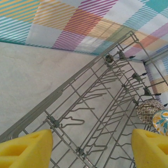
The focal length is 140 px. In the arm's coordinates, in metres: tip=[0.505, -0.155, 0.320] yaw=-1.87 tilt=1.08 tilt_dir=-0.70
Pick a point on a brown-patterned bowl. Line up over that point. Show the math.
Brown-patterned bowl: pixel (148, 110)
Where the gripper would land: (13, 151)
Offset right in the picture ≈ 0.382 m
Offset up in the picture ≈ 0.132 m
Picture right, in the arm's axes = (cos(yaw), sin(yaw)) = (cos(-1.87), sin(-1.87)) = (-0.295, -0.956)
Picture up, in the arm's axes = (-sin(yaw), cos(yaw)) = (0.956, -0.295)
Move = offset right × picture right + offset up × picture up = 0.382 × (-0.295, -0.956) + 0.132 × (0.956, -0.295) = (0.014, -0.404) m
Goal = tip + move = (0.505, -0.155) + (0.014, -0.404) = (0.519, -0.559) m
Distance to move = √(0.014² + (-0.404)²) = 0.404 m
Lined up to begin with (within 0.02 m)? 0.404 ≥ 0.02, so no
